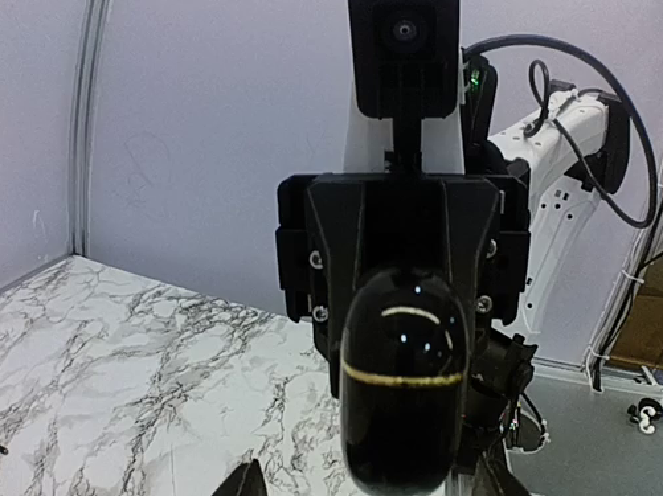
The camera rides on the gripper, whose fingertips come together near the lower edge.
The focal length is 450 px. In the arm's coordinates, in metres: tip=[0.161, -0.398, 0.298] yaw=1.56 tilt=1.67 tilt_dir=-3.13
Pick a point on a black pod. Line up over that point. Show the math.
Black pod: at (402, 361)
Spot straight below the gripper: (369, 484)
Gap right in the picture ≈ -0.004 m
Gap up in the picture ≈ -0.011 m (measured in the arm's xy plane; from this camera angle, the point appears above the landing spot)
Picture right, in the arm's axes = (cos(yaw), sin(yaw)) = (cos(1.56), sin(1.56)) = (0.011, 1.000)
Picture up, in the arm's axes = (-sin(yaw), cos(yaw)) = (-1.000, 0.011)
Move = gap right * picture right + gap up * picture up = -0.004 * (0.011, 1.000) + (-0.011) * (-1.000, 0.011) = (0.011, -0.004) m
New position = tip + move = (0.161, -0.398) + (0.011, -0.004) = (0.172, -0.402) m
Distance to move = sqrt(0.011^2 + (-0.004)^2) = 0.012 m
Already lined up (within 0.02 m)? 0.012 < 0.02, so yes
